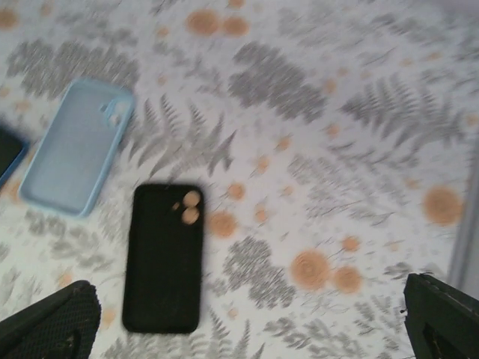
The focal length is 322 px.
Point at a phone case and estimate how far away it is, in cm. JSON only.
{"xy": [76, 148], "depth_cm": 35.4}
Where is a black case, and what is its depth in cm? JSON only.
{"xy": [162, 258], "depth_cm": 33.2}
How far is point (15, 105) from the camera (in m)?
0.361
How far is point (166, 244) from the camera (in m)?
0.336
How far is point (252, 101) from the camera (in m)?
0.382
